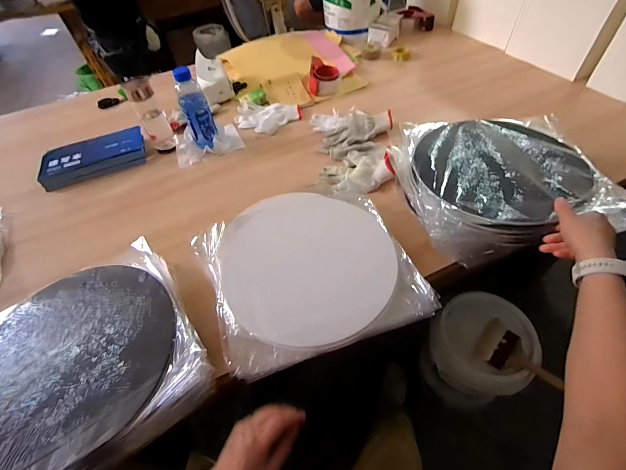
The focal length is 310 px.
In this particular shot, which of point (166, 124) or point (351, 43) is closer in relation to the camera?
point (166, 124)

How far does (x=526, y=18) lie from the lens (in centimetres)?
100.7

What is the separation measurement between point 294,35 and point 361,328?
3.970 feet

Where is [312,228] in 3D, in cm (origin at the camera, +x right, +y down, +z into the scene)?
(0.0, -1.3, 60.0)

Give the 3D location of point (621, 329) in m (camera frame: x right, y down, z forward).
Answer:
(0.333, 0.102, 0.340)

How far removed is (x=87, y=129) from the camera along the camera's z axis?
1.07 metres

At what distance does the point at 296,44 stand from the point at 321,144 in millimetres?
596

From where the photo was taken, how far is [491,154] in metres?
0.61

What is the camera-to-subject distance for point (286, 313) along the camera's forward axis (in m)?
0.51

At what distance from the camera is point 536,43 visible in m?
1.01

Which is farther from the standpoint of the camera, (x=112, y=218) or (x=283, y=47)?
(x=283, y=47)

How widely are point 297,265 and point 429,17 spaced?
3.982ft

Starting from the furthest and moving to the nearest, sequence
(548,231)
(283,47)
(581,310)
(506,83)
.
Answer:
(283,47), (506,83), (548,231), (581,310)

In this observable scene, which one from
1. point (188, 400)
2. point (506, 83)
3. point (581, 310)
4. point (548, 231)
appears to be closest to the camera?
point (581, 310)

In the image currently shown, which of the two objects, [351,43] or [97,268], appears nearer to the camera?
[97,268]

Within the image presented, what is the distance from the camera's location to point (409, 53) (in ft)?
3.68

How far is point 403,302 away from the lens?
0.50m

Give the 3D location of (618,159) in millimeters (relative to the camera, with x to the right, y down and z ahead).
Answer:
(727, -179, 750)

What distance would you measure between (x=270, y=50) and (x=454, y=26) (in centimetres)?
73.7

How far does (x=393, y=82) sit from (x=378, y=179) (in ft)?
1.67

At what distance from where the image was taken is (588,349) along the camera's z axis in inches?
13.89

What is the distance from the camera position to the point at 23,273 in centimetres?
64.1

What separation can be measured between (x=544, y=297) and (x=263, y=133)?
103.2cm
